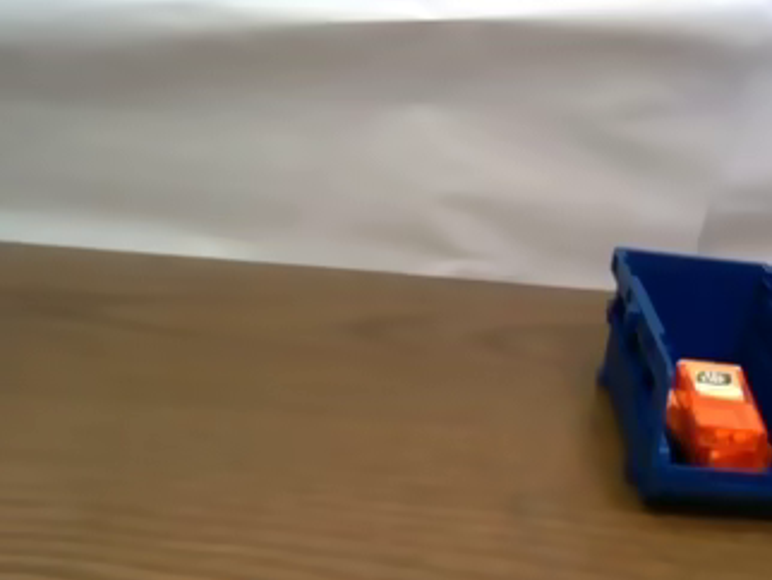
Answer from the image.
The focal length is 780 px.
required jaw opening for the orange box near (715, 425): 0.047 metres
